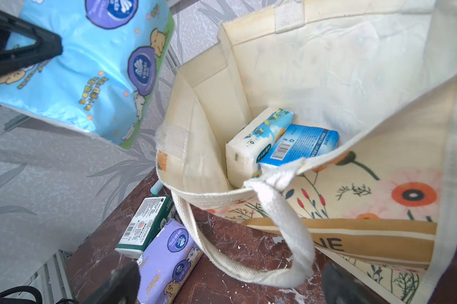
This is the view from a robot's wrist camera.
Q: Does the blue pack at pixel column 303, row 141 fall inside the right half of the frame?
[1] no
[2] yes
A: [2]
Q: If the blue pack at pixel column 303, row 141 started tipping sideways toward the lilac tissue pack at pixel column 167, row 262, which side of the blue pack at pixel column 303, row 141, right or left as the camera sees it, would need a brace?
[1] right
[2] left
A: [2]
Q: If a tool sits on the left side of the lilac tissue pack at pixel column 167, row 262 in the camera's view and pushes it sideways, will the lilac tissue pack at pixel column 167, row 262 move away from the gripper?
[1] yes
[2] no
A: [2]
